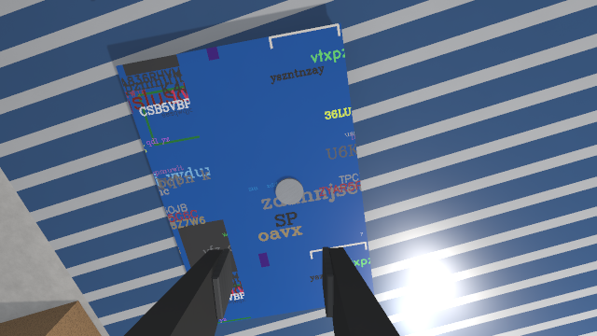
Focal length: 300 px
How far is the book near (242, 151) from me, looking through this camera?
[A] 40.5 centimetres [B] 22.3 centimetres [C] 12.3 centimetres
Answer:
[B]
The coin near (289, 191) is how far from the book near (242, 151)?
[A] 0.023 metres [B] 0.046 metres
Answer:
[B]
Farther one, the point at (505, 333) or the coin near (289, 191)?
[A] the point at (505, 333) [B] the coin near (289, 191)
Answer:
[A]
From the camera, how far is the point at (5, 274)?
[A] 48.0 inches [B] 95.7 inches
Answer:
[A]
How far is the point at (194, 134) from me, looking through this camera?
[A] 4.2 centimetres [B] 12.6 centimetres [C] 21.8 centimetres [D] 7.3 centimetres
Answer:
[C]
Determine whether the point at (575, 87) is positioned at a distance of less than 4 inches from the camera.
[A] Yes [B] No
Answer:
[B]
